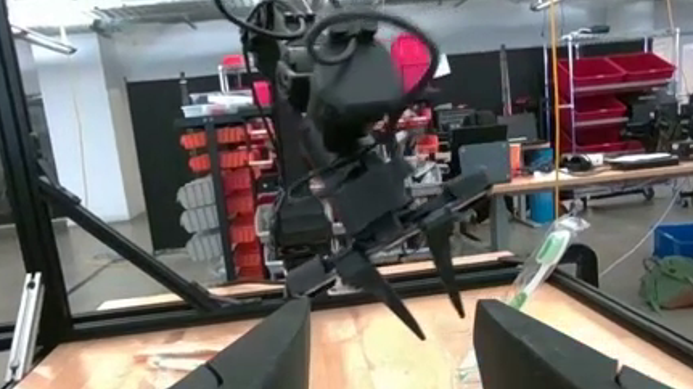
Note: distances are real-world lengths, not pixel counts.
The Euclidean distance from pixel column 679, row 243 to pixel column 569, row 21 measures 293 centimeters.
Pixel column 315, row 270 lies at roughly 40 centimeters from the camera.
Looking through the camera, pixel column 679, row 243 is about 303 centimeters away.
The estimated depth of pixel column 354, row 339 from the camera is 64 centimeters.
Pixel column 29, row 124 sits 71 centimeters from the camera.
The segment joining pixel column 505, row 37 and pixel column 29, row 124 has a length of 507 centimeters.
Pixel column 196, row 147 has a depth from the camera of 290 centimeters.
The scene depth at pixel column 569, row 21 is 518 centimeters.
